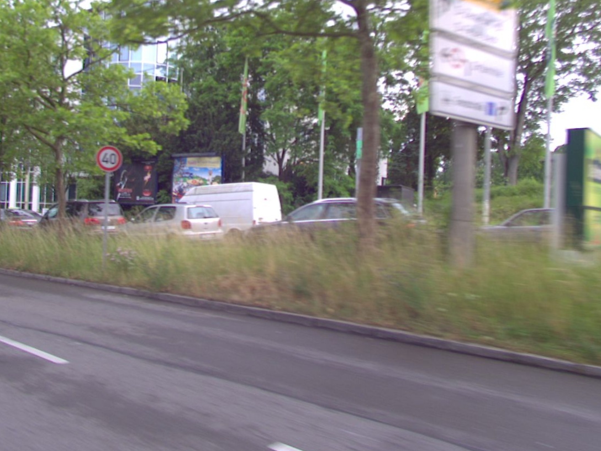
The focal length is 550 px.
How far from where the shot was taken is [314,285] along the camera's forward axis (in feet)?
29.3

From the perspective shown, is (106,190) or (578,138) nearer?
(578,138)

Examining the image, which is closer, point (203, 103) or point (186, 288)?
point (186, 288)

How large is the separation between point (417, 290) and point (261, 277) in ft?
10.6

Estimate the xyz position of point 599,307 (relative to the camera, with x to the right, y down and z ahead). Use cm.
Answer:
(325, 86, 651)

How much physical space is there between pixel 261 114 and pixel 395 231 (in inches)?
879

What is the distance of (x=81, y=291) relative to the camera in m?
11.9

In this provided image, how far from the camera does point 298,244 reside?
9593 mm

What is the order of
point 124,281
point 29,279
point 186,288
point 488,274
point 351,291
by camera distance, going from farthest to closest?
point 29,279, point 124,281, point 186,288, point 351,291, point 488,274

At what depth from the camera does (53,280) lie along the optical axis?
1294 cm

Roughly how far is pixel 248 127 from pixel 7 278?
825 inches

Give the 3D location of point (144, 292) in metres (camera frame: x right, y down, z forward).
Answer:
(-3.10, 1.28, 10.69)

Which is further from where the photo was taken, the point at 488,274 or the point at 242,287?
the point at 242,287

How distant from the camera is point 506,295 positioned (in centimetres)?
713

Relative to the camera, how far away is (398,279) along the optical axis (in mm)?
7455

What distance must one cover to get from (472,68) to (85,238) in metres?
10.8

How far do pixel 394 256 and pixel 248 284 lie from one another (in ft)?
8.16

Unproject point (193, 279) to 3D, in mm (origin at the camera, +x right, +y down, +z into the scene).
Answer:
(-2041, 1001, 10349)

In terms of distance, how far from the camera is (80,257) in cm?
1417

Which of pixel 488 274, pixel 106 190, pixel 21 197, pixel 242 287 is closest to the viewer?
pixel 488 274

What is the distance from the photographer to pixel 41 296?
35.8 feet

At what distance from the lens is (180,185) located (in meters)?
29.8

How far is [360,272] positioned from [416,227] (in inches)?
55.7
